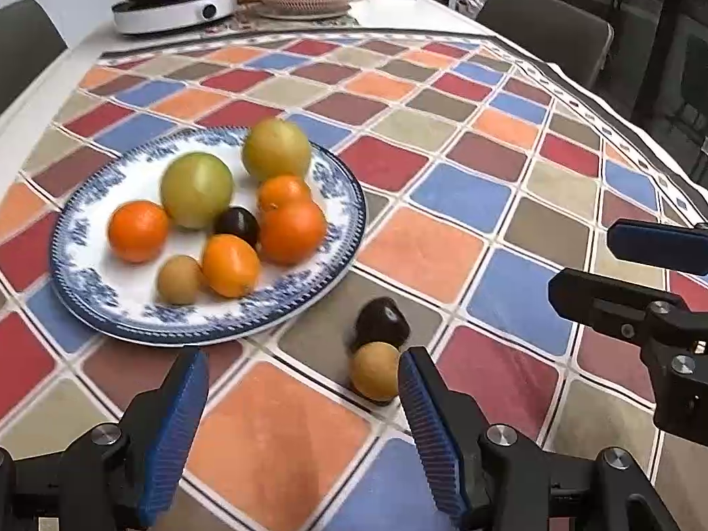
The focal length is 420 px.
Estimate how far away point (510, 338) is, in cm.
21.0
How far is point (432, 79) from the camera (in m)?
0.478
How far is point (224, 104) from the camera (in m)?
0.421
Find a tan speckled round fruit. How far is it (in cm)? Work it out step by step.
Pixel: (374, 368)
Endpoints: (373, 400), (376, 341)
Size in pixels = √((376 − 373)² + (400 − 341)²) = 59 px
Physical size ≈ 2.7 cm
Depth = focal length × physical size / size in pixels = 420 × 2.7 / 59 = 19.2 cm
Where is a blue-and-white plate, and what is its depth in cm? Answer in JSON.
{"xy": [113, 295], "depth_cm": 22.3}
